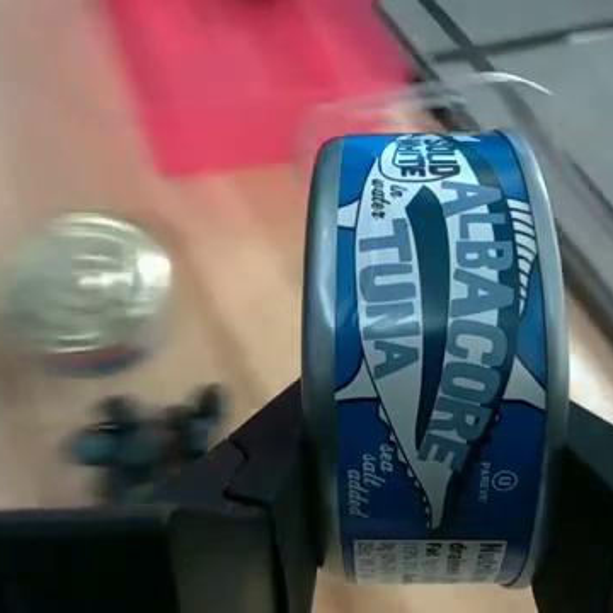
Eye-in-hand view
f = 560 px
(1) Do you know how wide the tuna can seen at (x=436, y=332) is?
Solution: 0.035 metres
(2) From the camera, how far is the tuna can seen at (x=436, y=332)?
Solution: 0.073 metres
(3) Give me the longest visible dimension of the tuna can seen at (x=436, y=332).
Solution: 0.069 metres
